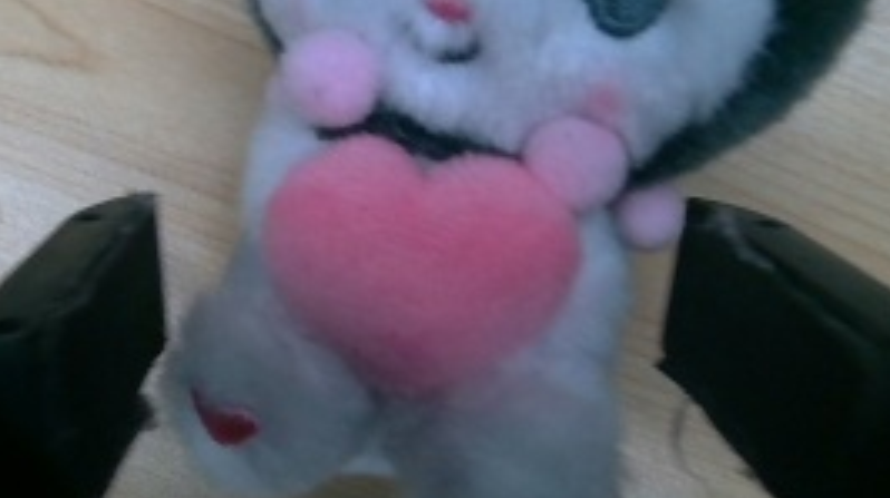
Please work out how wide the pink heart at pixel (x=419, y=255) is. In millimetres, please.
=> 25 mm or so.
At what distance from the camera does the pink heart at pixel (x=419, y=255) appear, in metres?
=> It's roughly 0.067 m from the lens.
